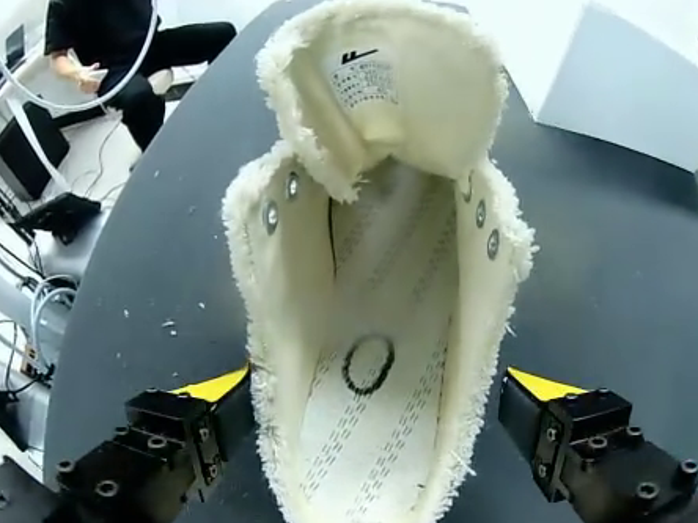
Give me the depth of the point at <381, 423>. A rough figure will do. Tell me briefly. Somewhere near 5 in.
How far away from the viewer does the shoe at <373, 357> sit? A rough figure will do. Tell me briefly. Maybe 6 in.
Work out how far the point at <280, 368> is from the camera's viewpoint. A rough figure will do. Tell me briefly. Approximately 4 in.
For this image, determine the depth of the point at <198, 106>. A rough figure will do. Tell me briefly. I'd say 11 in.
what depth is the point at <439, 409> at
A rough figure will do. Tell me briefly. About 6 in.
